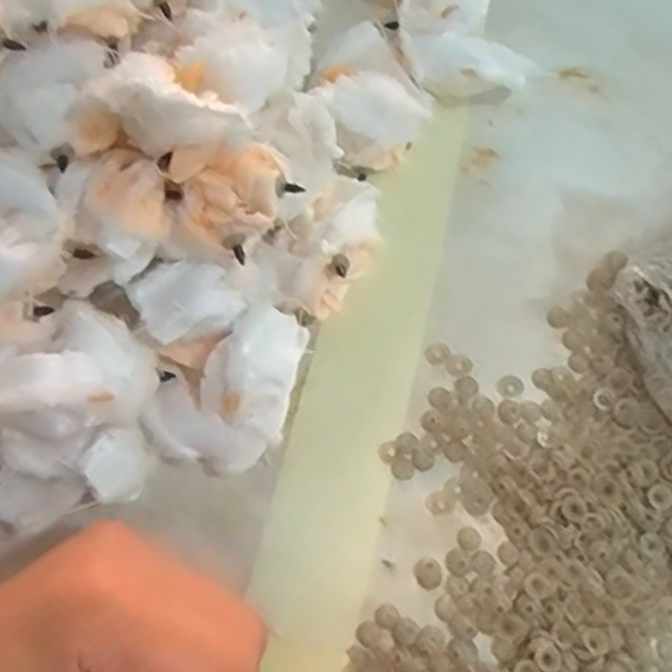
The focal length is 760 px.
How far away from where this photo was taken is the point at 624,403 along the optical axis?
1.016 feet

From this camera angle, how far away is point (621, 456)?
30.3cm

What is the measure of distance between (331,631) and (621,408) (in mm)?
143

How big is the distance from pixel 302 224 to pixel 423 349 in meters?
0.073

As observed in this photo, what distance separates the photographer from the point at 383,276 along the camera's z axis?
327 mm

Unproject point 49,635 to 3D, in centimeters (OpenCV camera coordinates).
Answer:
(-7.9, 8.2, 21.2)

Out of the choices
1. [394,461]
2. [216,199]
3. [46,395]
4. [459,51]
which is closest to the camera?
[46,395]

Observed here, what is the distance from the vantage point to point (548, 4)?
0.381 metres

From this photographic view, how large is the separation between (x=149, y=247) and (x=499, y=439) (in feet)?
0.517

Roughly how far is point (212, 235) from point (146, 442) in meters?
0.083

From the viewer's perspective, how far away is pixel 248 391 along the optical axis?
281 mm

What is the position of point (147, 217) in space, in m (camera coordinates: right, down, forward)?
(-0.069, -0.044, 0.274)

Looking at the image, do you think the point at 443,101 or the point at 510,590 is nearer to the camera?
the point at 510,590

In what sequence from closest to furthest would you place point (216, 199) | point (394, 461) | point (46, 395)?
1. point (46, 395)
2. point (216, 199)
3. point (394, 461)

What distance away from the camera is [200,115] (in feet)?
0.841

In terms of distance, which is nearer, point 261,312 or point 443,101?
point 261,312

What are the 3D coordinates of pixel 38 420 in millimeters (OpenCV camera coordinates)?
(-99, 28, 253)

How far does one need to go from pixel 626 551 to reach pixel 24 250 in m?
0.248

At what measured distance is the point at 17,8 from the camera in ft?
0.875

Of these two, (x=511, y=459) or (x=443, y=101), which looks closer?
(x=511, y=459)

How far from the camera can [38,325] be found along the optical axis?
0.272 meters

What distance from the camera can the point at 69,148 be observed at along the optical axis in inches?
10.82

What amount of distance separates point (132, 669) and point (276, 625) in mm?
83
